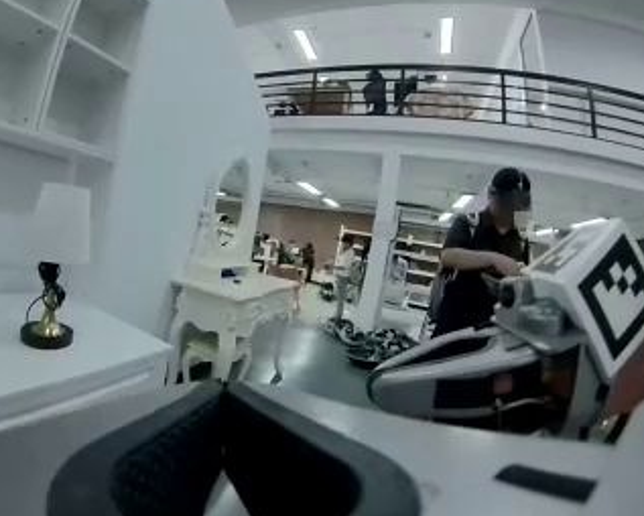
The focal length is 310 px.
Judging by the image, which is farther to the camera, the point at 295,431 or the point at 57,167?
the point at 57,167

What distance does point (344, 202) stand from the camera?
5756 mm

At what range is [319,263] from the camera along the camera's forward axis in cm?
596.1

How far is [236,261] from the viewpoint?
2.228 metres

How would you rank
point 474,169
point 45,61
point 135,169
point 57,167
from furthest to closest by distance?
point 474,169, point 135,169, point 57,167, point 45,61

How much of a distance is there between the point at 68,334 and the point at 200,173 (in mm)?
1317

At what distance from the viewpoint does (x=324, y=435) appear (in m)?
0.078

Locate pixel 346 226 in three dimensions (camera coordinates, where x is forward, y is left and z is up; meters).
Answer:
(5.886, -0.462, 0.582)

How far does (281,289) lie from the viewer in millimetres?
2113

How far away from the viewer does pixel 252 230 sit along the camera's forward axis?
101.22 inches

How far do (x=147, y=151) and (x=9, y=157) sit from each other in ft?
2.127

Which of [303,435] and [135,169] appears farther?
[135,169]

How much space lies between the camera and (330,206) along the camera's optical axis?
5.913 meters

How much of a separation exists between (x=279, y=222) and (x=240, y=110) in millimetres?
4091

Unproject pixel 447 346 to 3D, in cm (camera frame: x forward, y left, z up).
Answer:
(23.1, -9.4, -6.4)

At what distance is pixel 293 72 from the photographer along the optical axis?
4.353m

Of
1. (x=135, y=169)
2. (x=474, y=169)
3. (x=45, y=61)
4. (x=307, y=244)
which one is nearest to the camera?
(x=45, y=61)

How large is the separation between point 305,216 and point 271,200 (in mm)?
749

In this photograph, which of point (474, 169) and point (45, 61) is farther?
point (474, 169)

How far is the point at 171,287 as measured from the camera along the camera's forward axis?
161.3cm

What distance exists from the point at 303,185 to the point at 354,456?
18.592 ft

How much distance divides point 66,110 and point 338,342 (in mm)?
3583

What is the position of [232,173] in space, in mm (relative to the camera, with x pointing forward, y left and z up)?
(2110, 629, 617)
